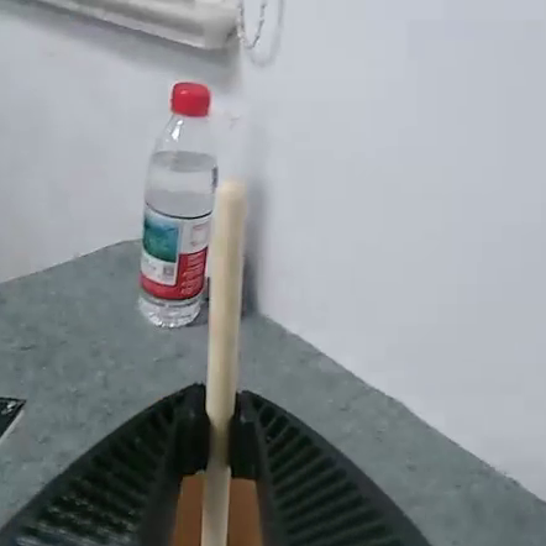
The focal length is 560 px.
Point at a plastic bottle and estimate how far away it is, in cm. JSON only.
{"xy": [182, 169], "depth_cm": 45.7}
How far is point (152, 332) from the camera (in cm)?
53.6
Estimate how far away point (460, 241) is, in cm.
39.8
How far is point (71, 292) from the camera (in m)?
0.582
